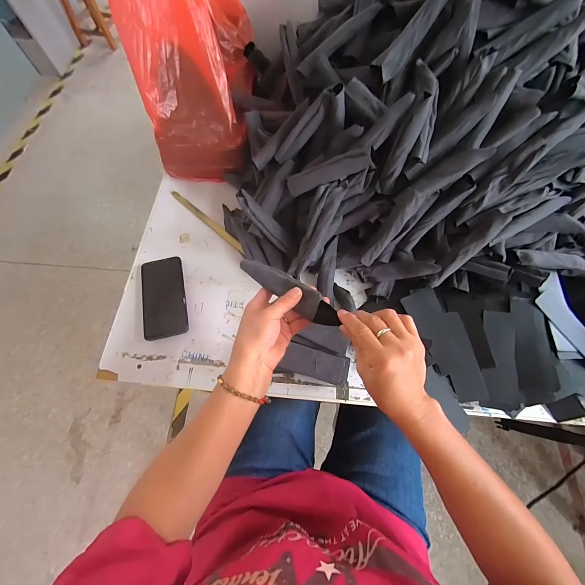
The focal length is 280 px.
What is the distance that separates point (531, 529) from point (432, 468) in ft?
0.329

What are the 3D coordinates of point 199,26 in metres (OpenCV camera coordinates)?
(-0.153, -0.436, 0.458)

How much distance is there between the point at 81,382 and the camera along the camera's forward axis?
46.99 inches

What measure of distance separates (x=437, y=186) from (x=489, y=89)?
0.142 metres

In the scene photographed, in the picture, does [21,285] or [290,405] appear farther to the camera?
[21,285]

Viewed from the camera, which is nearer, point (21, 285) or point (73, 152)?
point (21, 285)

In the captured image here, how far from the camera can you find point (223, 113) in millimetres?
531

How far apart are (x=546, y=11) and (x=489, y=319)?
45.3 centimetres

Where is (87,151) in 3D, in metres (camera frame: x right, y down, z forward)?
(-1.314, -0.905, 1.792)

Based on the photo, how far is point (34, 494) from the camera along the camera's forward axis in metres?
1.095

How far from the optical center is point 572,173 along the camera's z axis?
0.458 meters

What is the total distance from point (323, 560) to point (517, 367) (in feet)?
1.373

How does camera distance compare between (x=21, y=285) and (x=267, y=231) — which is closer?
(x=267, y=231)

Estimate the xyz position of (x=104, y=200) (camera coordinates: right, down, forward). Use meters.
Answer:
(-1.133, -0.556, 1.687)

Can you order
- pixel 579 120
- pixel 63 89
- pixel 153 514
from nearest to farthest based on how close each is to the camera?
pixel 153 514 < pixel 579 120 < pixel 63 89

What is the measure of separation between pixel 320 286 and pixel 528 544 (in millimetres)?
413

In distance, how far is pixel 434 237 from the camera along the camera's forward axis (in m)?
0.499

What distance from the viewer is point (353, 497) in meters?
0.400

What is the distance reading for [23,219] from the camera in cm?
156.8

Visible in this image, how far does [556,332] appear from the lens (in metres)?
0.469

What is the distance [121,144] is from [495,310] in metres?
2.221

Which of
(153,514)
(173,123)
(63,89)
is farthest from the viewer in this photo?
(63,89)

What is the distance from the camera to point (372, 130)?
44.3cm
